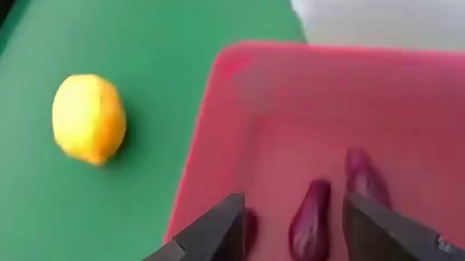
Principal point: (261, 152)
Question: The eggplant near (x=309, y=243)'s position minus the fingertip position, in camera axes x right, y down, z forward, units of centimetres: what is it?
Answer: (1.8, 3.4, 10.5)

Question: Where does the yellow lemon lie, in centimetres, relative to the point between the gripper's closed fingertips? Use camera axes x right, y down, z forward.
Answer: (-13.1, -5.0, 14.3)

